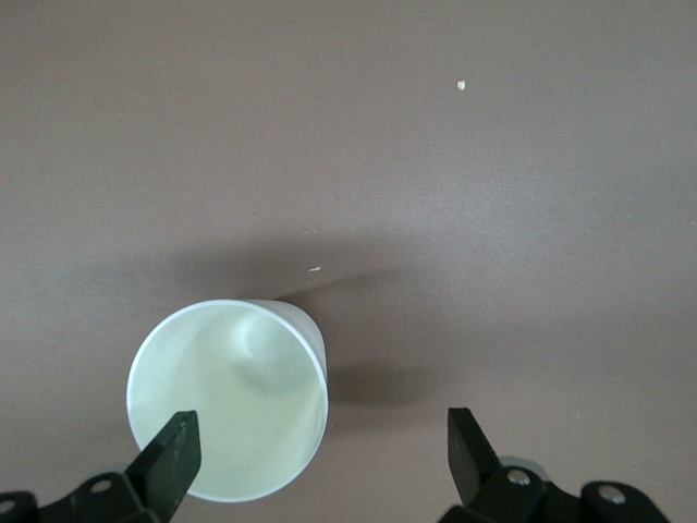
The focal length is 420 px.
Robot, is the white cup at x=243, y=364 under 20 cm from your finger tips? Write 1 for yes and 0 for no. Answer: 1
